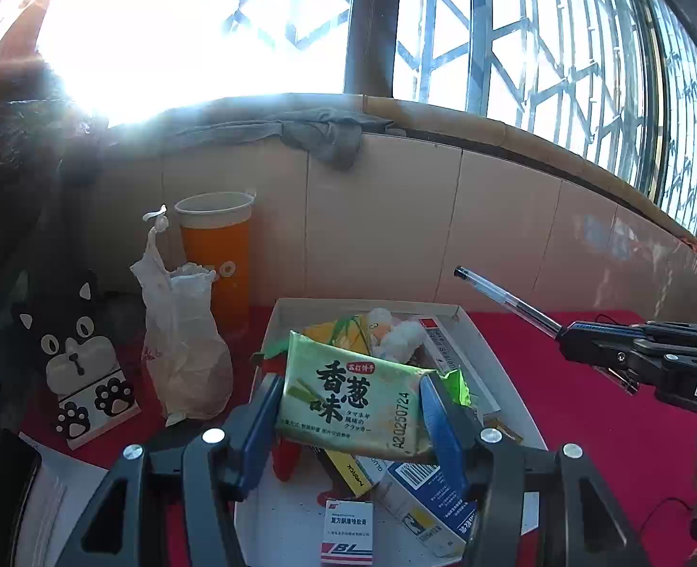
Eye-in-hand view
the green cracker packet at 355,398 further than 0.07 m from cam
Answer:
Yes
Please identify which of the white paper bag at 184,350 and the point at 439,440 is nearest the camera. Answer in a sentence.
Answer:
The point at 439,440 is the nearer one.
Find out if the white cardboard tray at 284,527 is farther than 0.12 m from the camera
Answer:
Yes
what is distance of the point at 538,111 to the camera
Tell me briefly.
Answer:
Roughly 0.512 m from the viewpoint.
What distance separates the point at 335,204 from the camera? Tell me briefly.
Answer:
0.363 m from the camera.
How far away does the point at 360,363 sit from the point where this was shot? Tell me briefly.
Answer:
Approximately 0.121 m.
